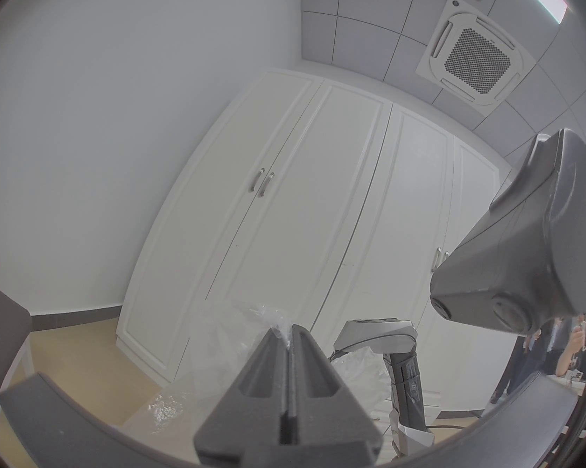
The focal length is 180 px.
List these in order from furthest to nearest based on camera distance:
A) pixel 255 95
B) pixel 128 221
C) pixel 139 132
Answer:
pixel 255 95 > pixel 128 221 > pixel 139 132

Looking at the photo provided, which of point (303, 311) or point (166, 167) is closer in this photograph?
point (303, 311)

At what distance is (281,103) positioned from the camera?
2.620 ft

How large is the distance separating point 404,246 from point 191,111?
1238 mm

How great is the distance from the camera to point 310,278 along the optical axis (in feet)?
2.069

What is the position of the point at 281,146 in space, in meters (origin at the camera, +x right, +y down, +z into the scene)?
(-0.048, -0.385, 0.743)

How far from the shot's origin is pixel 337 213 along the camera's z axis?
0.676 m

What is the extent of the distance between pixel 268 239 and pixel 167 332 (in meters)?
0.590

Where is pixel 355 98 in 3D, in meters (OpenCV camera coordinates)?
(0.337, -0.726, 0.801)

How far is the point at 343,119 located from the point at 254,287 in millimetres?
852

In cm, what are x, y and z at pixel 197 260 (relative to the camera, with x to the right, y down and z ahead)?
(-37.2, 10.6, 65.2)

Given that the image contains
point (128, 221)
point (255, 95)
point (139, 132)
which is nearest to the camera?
point (139, 132)

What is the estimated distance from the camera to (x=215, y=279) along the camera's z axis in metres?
0.637

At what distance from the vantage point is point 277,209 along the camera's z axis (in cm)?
68.5

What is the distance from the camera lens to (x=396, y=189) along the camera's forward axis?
2.276 feet

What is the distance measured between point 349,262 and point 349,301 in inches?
5.57

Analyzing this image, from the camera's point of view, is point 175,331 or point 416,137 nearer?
point 175,331

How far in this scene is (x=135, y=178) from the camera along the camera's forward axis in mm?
672

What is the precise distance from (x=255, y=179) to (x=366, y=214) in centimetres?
46.5

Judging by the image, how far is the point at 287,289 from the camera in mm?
625

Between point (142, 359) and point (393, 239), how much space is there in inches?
49.00

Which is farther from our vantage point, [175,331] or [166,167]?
[166,167]

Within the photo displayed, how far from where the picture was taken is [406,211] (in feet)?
2.215
